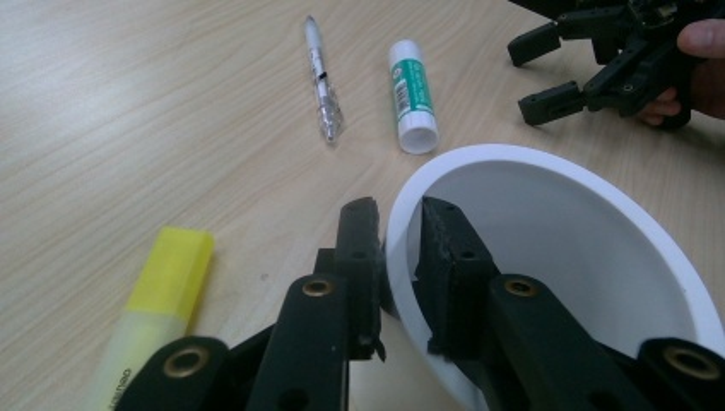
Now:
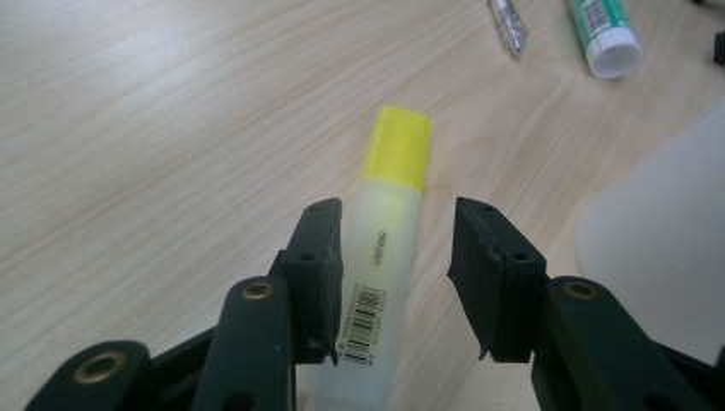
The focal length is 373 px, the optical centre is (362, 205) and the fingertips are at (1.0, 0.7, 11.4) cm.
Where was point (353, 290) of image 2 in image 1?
out of view
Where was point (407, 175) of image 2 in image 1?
[171, 300]
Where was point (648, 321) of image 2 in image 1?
out of view
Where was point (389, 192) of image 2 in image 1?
[146, 323]
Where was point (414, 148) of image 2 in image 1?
[185, 269]
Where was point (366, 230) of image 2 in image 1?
[111, 371]
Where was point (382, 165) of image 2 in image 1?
[147, 294]
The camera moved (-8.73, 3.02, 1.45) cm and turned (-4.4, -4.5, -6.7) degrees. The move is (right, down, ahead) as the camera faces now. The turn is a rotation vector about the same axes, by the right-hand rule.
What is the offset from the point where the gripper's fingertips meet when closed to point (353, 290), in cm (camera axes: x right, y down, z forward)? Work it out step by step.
Same point in image 1: out of view, so can't triangulate
Estimated depth ≈ 12.0 cm
Right of the camera = (x - centre x) · depth / focal length = (353 - 362) · 12.0 / 373 = -0.3 cm
Down from the camera = (y - centre y) · depth / focal length = (290 - 205) · 12.0 / 373 = 2.7 cm
Offset = (right, down, depth) - fingertips = (-0.3, 2.7, 12.0) - (1.0, 0.7, 11.4) = (-1.3, 2.0, 0.6) cm
Between the fingers? no
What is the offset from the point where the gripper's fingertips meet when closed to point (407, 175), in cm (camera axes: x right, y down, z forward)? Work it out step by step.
Same point in image 1: (171, 300)
Lens distortion: small
Without the rotation = (171, 300) rotated by (4.4, 4.5, 6.7) degrees = (201, 247)
Parallax in x = 201 - 407 = -206 px
Pixels from centre = 201 - 362 = -161 px
Depth = (focal length · move right - pixels from centre · move ahead) / parallax = (373 · (-8.73) - (-161) · 1.45) / (-206) = (-3256.29 - (-233.45)) / (-206) = -3022.84 / (-206) = 14.7 cm
Right of the camera = (x - centre x) · depth / focal length = (407 - 362) · 14.7 / 373 = 1.8 cm
Down from the camera = (y - centre y) · depth / focal length = (175 - 205) · 14.7 / 373 = -1.2 cm
Offset = (right, down, depth) - fingertips = (1.8, -1.2, 14.7) - (1.0, 0.7, 11.4) = (0.8, -1.9, 3.3) cm
Between the fingers? no
